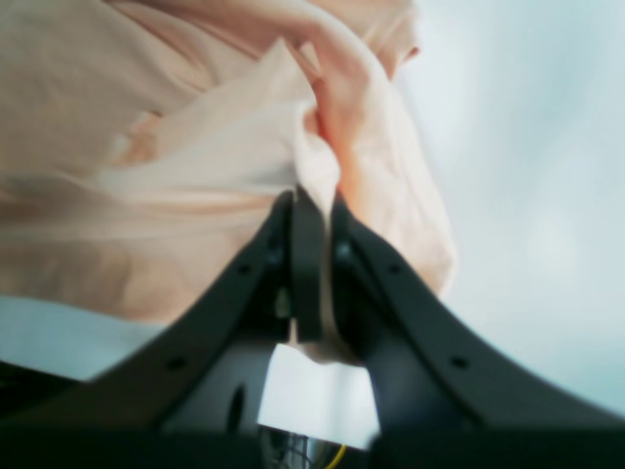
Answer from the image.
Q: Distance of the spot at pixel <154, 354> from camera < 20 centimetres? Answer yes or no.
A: yes
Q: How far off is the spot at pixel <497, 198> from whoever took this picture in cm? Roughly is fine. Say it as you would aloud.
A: twenty centimetres
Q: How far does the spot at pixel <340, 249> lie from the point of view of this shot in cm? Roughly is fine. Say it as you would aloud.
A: nine centimetres
